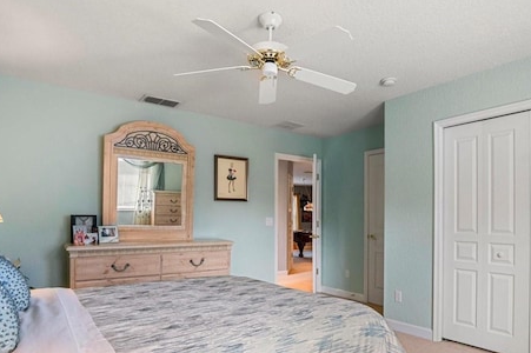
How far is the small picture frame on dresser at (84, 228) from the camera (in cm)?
339.9
